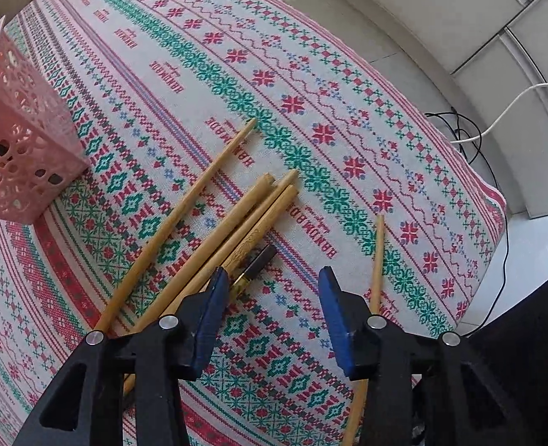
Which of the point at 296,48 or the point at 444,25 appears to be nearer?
the point at 296,48

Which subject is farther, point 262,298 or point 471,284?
point 471,284

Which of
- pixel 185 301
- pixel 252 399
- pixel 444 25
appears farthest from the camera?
pixel 444 25

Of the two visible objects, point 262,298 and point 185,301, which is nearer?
point 185,301

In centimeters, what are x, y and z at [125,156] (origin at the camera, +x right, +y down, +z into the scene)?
(-9.2, -4.0, 13.5)

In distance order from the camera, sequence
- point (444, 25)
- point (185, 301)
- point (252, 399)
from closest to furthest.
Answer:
1. point (185, 301)
2. point (252, 399)
3. point (444, 25)

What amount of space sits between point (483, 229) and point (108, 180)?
28.4cm

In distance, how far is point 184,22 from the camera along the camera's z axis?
0.506ft

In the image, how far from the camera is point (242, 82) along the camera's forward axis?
0.501 feet

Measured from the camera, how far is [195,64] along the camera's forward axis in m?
0.150

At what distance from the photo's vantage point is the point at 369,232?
151 millimetres

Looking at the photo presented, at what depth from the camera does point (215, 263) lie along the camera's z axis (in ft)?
0.432

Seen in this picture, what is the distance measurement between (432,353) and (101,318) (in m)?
0.159

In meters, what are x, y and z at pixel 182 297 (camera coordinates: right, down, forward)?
(-0.048, 0.040, 0.125)

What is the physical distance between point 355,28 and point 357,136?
0.594m

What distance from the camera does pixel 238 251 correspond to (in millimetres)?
134

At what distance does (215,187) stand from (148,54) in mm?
124

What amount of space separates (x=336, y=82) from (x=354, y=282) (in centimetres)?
13.9

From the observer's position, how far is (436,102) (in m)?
0.511

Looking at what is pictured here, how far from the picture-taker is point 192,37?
153 mm

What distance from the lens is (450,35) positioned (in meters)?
0.347

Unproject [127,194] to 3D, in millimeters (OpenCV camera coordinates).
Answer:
(-86, -16, 132)

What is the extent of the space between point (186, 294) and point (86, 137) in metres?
0.126
